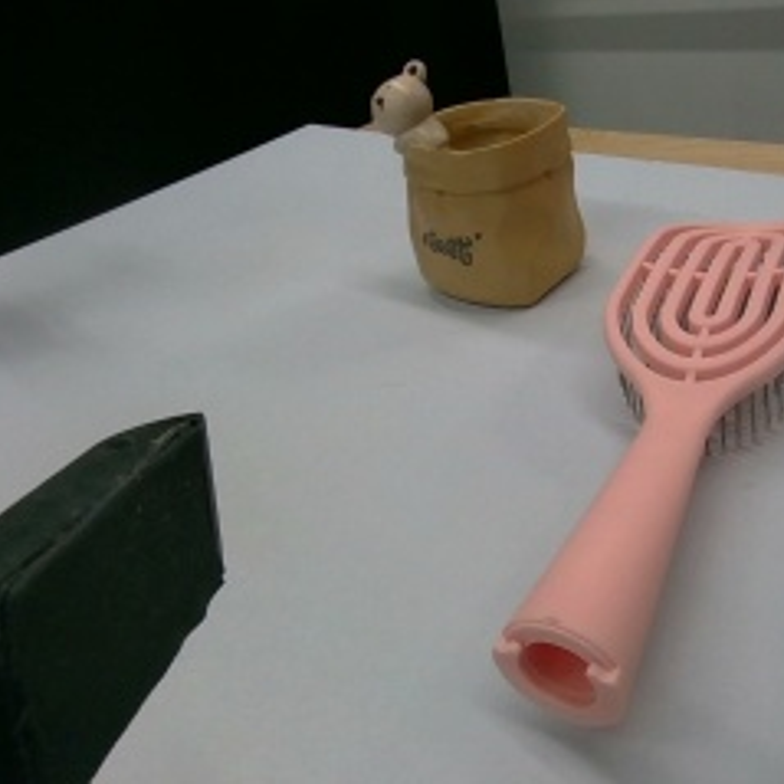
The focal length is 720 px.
In the horizontal range covered by the pink hairbrush at pixel (697, 405) and the small tan pouch at pixel (493, 201), is the pink hairbrush at pixel (697, 405) at the left or right end?
A) left
B) right
B
Of the two ends of the x-interval covering the pink hairbrush at pixel (697, 405) and the small tan pouch at pixel (493, 201), which, right or left, is set by the small tan pouch at pixel (493, 201)?
A) left
B) right
A
A caption banner slides in from one edge of the photo. From which edge, bottom or top, must it come to cover the small tan pouch at pixel (493, 201) before the pink hairbrush at pixel (697, 405)?
A) top
B) bottom
A
Scanning upward from the bottom edge of the image, which of the small tan pouch at pixel (493, 201) or the pink hairbrush at pixel (697, 405) do you hit first?
A) the small tan pouch
B) the pink hairbrush
B
